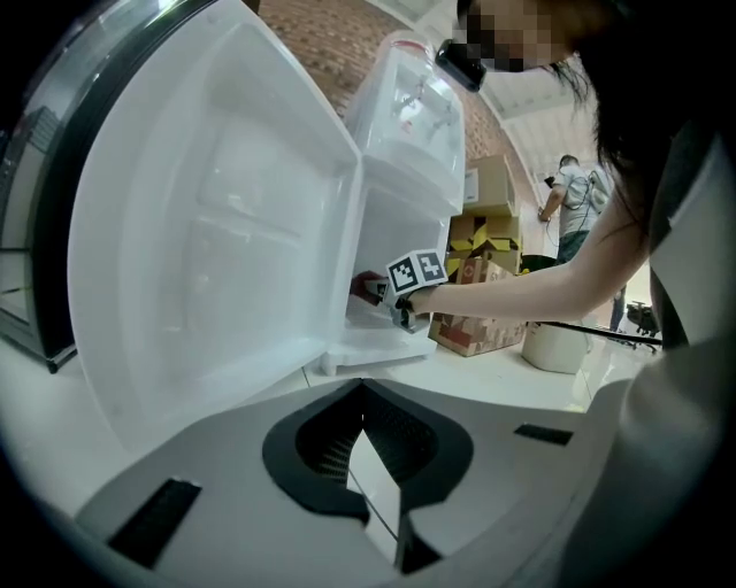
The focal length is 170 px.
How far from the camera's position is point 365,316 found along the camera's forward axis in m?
0.45

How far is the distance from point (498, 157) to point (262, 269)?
2.778ft

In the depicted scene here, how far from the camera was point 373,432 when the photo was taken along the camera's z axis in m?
0.09

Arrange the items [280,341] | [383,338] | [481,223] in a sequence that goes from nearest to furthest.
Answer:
[280,341] → [383,338] → [481,223]

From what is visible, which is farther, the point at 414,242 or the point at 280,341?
the point at 414,242

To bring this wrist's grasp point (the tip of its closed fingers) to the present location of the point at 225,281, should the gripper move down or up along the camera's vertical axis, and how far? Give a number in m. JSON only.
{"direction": "up", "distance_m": 0.063}

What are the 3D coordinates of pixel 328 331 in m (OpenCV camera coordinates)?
(-0.063, 0.063, 0.272)

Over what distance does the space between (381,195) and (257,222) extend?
0.26 metres

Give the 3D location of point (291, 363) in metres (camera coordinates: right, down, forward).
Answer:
(-0.096, 0.090, 0.200)

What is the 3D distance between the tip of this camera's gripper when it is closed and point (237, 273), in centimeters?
16.1

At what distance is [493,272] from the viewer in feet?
1.53

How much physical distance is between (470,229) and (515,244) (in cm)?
19.2

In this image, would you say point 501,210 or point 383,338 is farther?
point 501,210

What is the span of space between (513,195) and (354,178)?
68.0 centimetres

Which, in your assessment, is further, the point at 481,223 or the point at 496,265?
the point at 481,223

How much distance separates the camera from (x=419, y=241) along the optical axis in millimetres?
468

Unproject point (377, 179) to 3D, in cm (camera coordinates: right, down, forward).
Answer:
(1.9, -21.2, 29.2)

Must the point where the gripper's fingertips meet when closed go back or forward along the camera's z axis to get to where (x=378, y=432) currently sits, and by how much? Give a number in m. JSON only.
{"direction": "back", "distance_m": 0.028}

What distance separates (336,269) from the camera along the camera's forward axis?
26.1cm

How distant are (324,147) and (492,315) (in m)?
0.35

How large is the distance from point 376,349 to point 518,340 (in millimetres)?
846

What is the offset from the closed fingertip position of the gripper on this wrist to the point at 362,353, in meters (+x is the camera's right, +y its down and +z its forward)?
(-0.017, 0.062, 0.206)

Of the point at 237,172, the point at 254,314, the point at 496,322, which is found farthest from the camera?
the point at 496,322

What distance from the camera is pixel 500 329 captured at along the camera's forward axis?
1.861 feet

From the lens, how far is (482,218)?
0.61m

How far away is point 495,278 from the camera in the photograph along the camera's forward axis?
0.48 metres

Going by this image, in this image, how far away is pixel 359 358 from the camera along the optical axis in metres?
0.31
